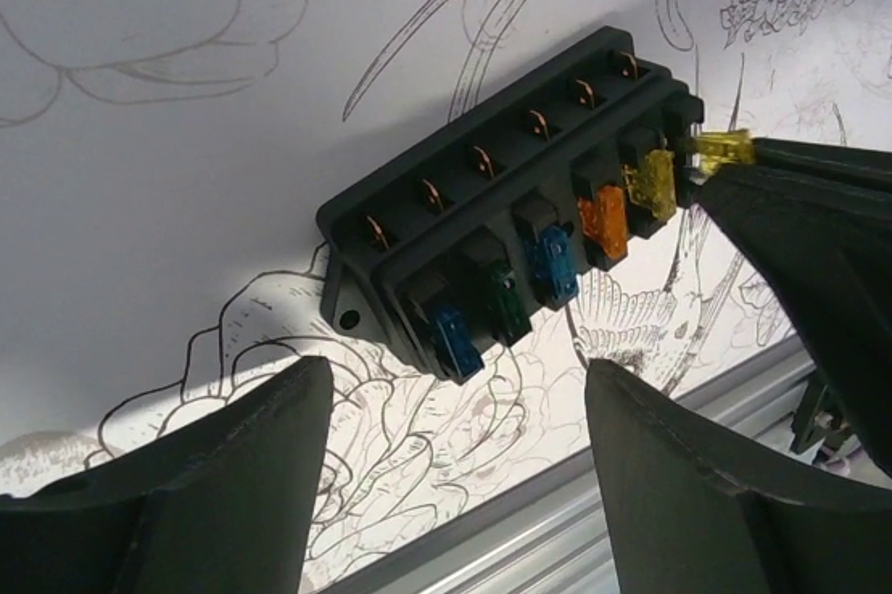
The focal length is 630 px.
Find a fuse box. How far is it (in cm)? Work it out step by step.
Pixel: (512, 227)
Edges: (341, 334), (673, 79)
Span in pixels = √((673 - 341)² + (334 - 79)²) = 419 px
Actual span ≈ 10.3 cm
Distance = focal length × actual span / span in pixels = 630 × 10.3 / 419 = 15.5 cm
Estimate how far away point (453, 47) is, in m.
0.14
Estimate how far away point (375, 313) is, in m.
0.15
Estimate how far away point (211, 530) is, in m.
0.08
